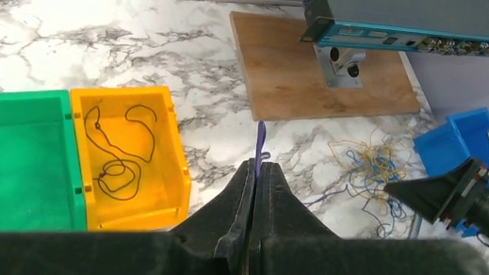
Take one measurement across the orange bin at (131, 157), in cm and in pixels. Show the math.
Actual span ~ 11.7 cm
Edges: (80, 163), (181, 150)
Apparent span = sqrt((181 - 80)**2 + (163 - 150)**2) = 102 px
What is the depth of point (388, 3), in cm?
42.2
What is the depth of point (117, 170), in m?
0.498
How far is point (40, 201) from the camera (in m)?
0.443
